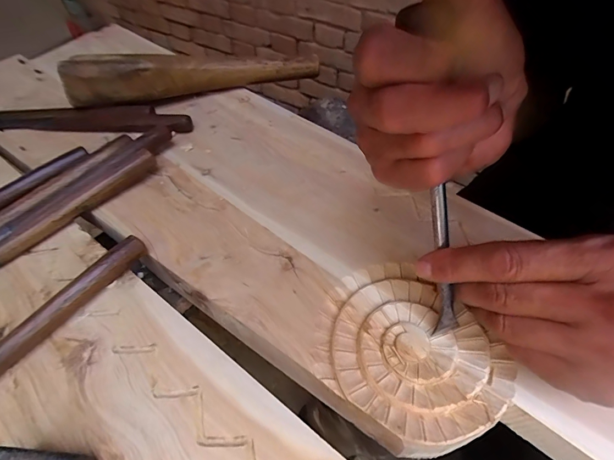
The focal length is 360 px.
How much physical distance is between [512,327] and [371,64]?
0.504ft

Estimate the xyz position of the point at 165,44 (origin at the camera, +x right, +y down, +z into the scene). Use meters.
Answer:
(-0.639, -0.841, 1.654)

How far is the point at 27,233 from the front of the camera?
0.291m

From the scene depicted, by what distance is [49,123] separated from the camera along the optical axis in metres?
0.402

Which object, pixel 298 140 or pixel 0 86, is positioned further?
pixel 0 86

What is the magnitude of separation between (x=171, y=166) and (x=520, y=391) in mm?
335

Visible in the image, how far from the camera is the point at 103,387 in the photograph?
228mm

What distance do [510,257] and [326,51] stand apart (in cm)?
116.9

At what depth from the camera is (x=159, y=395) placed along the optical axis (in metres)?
0.225

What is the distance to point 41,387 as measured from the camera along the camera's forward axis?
23.2 cm

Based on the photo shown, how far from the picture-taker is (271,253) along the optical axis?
0.287 metres

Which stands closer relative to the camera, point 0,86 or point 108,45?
point 0,86

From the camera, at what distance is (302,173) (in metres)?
0.344

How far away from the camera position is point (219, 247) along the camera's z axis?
11.51 inches

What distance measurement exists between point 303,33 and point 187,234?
3.908ft

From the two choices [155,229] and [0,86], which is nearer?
[155,229]

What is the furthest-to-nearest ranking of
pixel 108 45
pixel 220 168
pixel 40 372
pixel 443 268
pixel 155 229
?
pixel 108 45, pixel 220 168, pixel 155 229, pixel 40 372, pixel 443 268

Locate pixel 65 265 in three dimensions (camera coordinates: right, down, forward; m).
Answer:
(-0.191, 0.029, 0.287)

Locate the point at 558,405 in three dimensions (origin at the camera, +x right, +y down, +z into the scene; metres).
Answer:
(0.145, 0.101, 0.208)

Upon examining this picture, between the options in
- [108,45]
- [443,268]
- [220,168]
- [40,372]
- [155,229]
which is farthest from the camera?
[108,45]

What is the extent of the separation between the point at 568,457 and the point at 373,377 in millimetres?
119

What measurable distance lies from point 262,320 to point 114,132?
0.926ft

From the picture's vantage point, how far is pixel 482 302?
0.672 feet
